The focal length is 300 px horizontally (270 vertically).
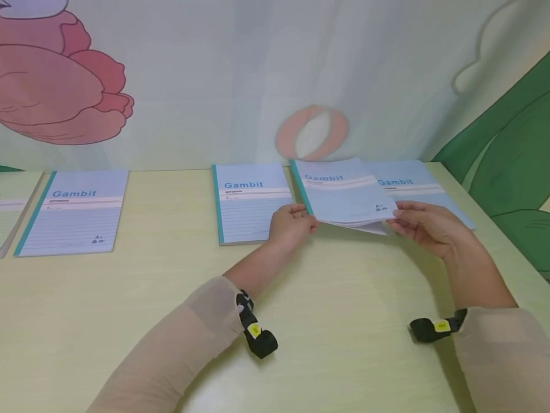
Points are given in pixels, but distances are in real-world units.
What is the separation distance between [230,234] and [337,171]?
0.896ft

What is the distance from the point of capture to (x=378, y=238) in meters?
0.536

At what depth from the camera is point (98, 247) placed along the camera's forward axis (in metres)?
0.441

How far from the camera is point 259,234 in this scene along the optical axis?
1.639 ft

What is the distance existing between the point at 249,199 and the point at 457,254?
1.056ft

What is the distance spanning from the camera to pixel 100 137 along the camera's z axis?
49.0 centimetres

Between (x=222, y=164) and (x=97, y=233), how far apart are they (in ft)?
0.913

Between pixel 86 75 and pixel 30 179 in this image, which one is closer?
pixel 86 75

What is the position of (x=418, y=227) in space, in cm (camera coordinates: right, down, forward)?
(22.1, 3.7, 49.2)

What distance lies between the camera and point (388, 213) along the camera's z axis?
0.487m

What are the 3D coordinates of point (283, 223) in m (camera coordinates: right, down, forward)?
(0.010, 0.026, 0.403)

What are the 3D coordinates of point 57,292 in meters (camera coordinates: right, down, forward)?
(-0.312, 0.137, 0.391)

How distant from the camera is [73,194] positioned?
19.77 inches

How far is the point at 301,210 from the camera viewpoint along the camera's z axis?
48.5cm

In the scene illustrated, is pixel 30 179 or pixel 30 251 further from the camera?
pixel 30 179

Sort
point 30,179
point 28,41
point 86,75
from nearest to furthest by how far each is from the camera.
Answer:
point 28,41 < point 86,75 < point 30,179

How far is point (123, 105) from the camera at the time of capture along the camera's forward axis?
1.478 feet

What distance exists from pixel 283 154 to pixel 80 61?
38.0cm

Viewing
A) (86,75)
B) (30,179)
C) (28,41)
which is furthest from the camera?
(30,179)

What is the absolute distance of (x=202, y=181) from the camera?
0.577 m

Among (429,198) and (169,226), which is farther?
(429,198)

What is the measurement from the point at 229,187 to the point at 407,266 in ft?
1.099

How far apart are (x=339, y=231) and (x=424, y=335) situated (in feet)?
0.673
